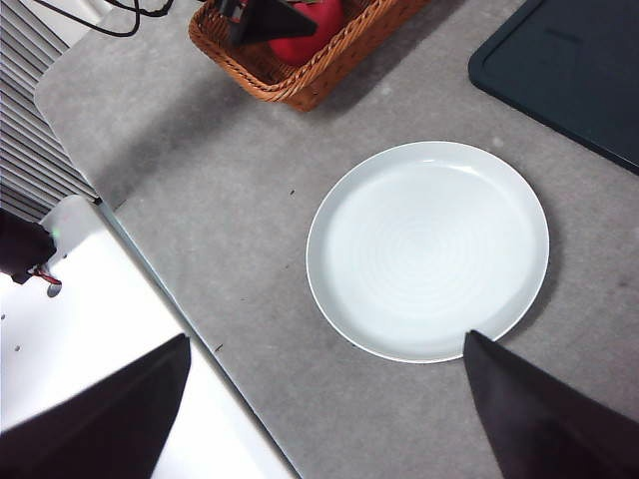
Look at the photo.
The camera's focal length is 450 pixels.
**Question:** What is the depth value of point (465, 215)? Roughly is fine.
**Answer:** About 0.36 metres.

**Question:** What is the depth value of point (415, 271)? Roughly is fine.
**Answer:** About 0.36 metres.

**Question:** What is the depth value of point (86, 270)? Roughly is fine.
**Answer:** About 0.48 metres.

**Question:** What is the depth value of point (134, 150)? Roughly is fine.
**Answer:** About 0.54 metres.

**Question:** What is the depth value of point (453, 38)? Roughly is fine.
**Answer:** About 0.44 metres.

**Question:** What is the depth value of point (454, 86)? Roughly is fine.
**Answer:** About 0.42 metres.

